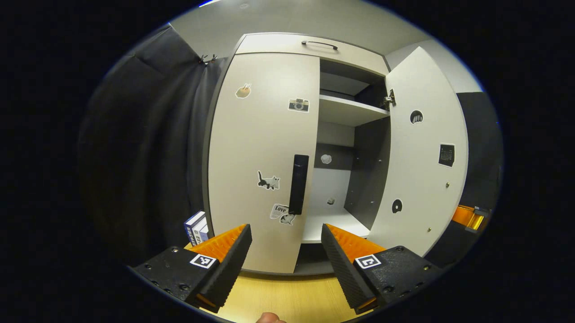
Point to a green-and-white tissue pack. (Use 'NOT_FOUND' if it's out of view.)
NOT_FOUND
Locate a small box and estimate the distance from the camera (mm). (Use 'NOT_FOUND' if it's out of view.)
196,227, 437 mm
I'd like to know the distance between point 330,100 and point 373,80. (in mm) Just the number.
237
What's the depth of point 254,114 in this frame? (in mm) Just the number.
308
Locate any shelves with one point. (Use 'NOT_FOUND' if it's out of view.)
348,112
